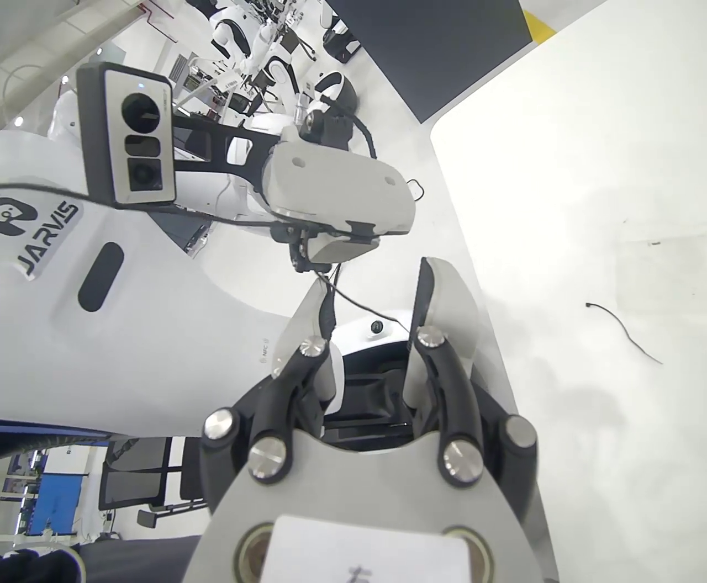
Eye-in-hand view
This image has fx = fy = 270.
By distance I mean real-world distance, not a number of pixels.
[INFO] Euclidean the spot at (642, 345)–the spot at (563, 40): 0.569 m
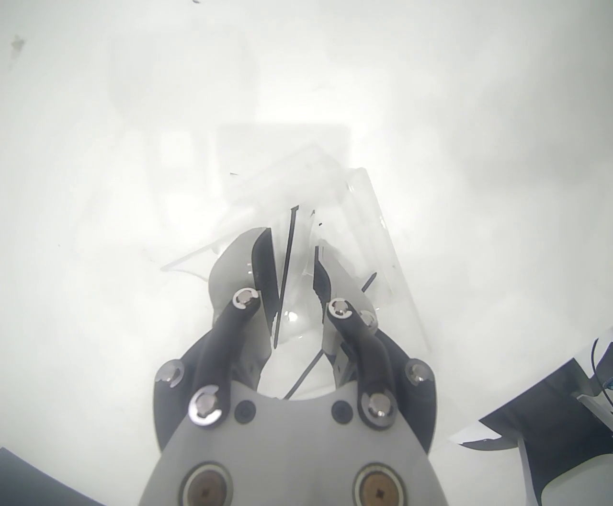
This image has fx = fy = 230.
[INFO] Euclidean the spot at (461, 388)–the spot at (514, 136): 0.174 m
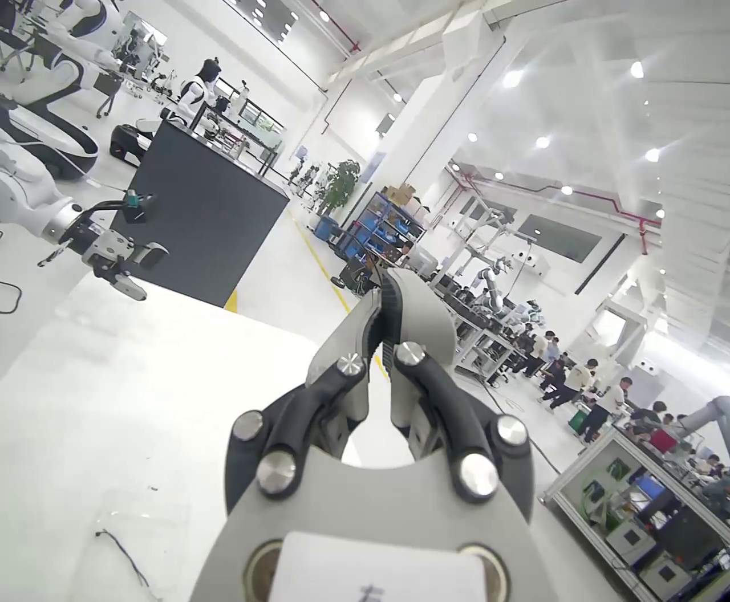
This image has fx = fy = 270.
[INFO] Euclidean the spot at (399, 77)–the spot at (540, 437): 7.745 m
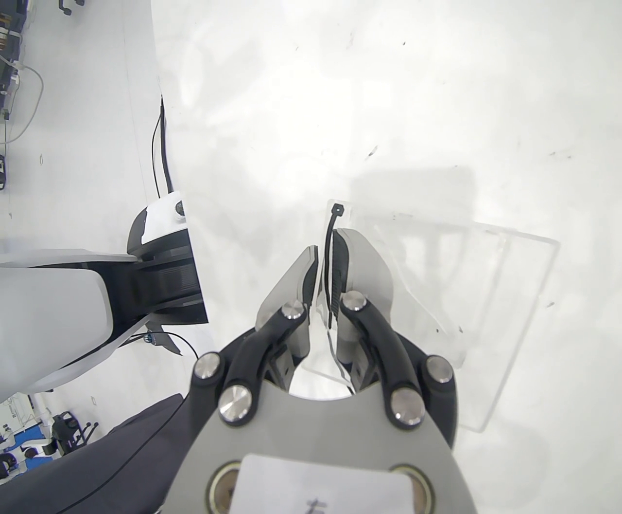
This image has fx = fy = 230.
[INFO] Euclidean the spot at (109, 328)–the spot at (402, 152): 0.557 m
